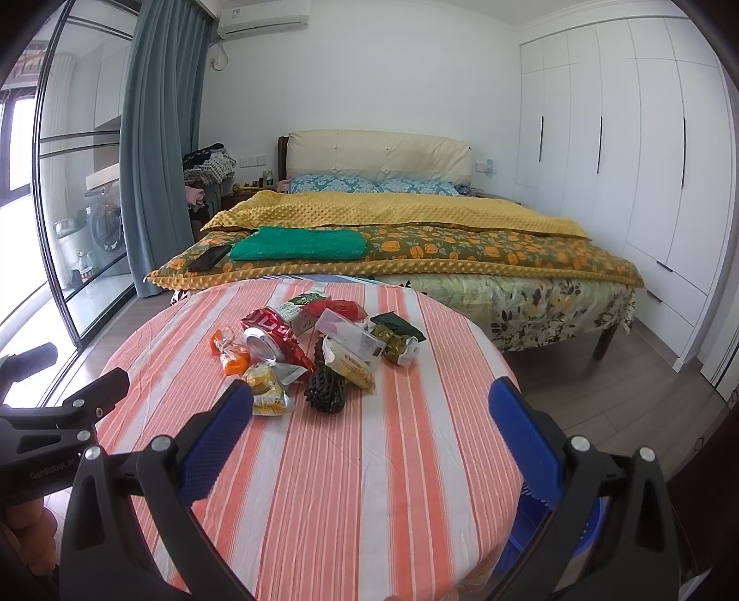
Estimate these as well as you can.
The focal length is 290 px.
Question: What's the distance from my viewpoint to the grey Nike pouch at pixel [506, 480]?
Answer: I can't answer that: there isn't a grey Nike pouch in the photo.

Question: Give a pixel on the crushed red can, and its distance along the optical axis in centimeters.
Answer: [270, 334], 32.6 centimeters

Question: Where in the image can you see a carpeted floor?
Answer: I can't answer that: there isn't a carpeted floor in the photo.

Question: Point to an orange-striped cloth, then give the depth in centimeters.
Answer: [393, 462], 26.5 centimeters

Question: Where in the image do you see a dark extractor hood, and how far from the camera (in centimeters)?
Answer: I'd need a view that shows the dark extractor hood, and this one doesn't.

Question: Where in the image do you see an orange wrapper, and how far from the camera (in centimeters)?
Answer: [229, 353], 35.1 centimeters

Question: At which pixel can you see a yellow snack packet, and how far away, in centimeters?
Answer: [268, 391], 29.3 centimeters

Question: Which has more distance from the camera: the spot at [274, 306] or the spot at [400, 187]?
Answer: The spot at [400, 187]

